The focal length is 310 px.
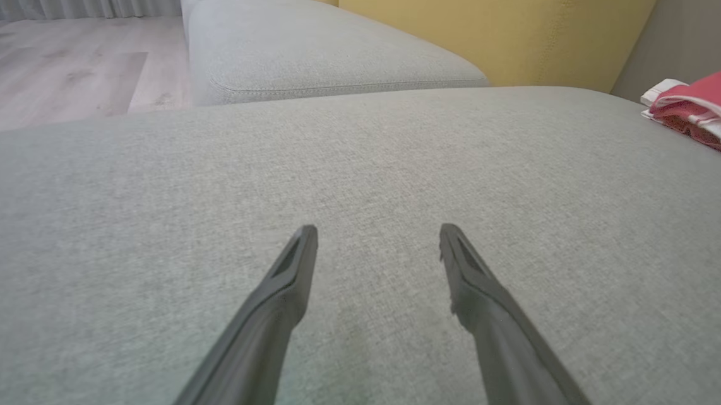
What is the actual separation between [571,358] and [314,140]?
7.20 inches

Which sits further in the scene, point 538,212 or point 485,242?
point 538,212

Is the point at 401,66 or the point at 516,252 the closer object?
the point at 516,252

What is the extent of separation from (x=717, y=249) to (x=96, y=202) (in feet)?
1.103

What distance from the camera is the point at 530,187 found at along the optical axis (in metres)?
0.185

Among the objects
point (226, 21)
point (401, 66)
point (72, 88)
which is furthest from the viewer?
point (72, 88)

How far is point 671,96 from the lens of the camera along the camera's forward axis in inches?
12.83

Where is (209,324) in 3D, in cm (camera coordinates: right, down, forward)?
(-5.1, 4.2, 10.6)

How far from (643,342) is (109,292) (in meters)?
0.204

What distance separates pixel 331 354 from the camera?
10.1cm

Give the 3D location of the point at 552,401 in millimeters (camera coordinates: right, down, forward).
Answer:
(33, 34, 49)

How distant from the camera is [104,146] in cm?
20.2

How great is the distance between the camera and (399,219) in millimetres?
153

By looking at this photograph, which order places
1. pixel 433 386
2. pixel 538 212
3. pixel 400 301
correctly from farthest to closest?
pixel 538 212, pixel 400 301, pixel 433 386

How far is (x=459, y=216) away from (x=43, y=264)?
7.09 inches

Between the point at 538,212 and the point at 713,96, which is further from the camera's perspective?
the point at 713,96

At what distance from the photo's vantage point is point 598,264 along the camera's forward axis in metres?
0.140

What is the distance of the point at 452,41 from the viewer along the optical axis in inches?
30.43

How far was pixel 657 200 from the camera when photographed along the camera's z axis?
0.190 meters

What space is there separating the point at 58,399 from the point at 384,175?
158 mm

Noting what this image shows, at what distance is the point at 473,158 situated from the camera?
0.208m

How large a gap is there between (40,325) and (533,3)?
2.514 feet

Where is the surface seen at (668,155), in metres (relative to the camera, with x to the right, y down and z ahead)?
(0.279, -0.043, 0.257)
